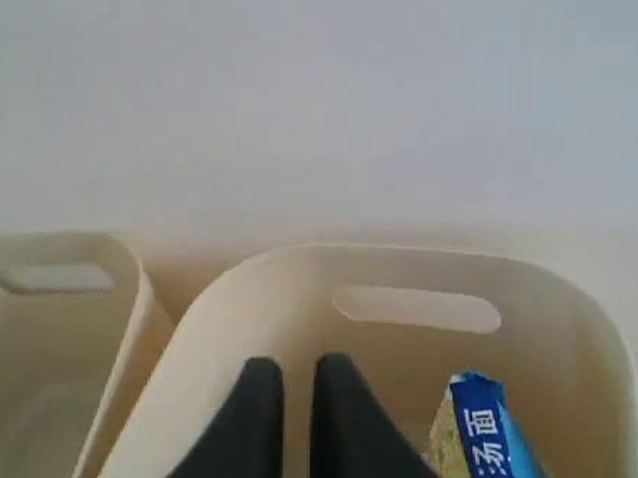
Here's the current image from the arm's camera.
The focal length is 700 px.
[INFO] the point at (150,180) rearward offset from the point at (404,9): 100 mm.
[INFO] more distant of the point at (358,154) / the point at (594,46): The point at (358,154).
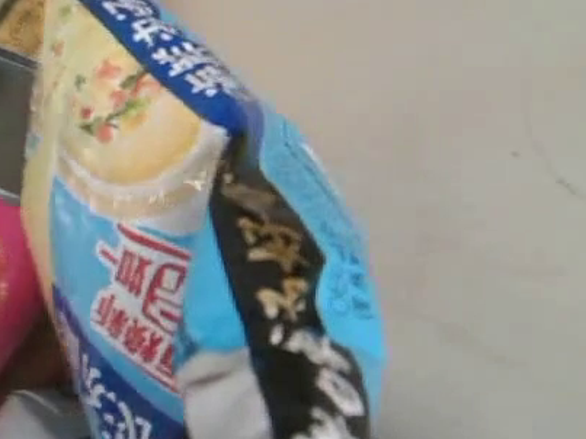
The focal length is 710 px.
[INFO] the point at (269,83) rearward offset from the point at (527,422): 72 mm.
